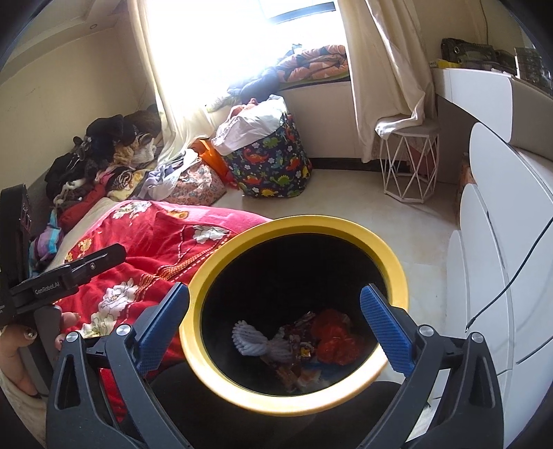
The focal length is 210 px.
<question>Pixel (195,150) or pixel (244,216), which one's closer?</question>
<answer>pixel (244,216)</answer>
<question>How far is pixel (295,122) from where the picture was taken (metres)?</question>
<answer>~1.363 m</answer>
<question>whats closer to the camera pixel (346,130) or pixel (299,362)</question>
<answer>pixel (299,362)</answer>
